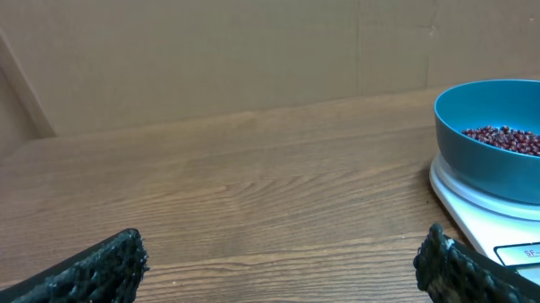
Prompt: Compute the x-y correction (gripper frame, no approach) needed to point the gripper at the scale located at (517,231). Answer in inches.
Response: right 8.1in, down 4.4in

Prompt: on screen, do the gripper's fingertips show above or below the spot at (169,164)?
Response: below

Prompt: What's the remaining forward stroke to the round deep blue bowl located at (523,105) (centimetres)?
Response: approx. 25.4cm

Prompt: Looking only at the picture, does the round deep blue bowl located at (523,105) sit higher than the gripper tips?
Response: yes

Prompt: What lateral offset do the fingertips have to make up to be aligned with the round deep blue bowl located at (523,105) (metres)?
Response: right 0.278m

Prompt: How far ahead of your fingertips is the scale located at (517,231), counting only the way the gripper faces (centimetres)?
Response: approx. 12.5cm

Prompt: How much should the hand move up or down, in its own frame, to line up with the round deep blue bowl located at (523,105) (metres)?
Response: down 0.037m

